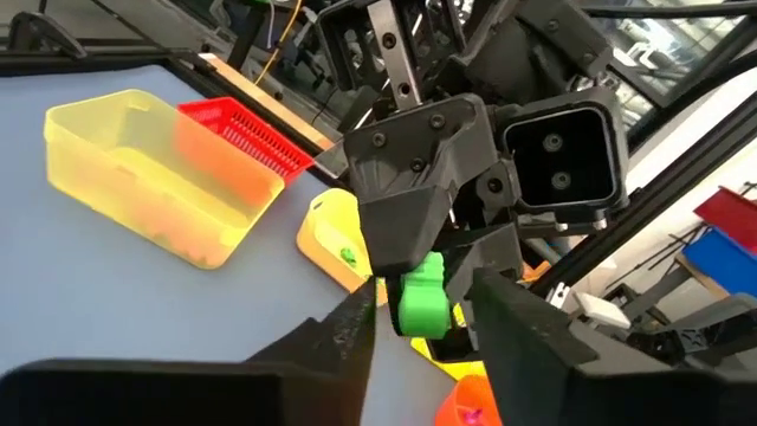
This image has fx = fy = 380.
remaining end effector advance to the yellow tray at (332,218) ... 40.1 centimeters
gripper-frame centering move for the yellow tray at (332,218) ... 7.9 centimeters left, 12.7 centimeters down
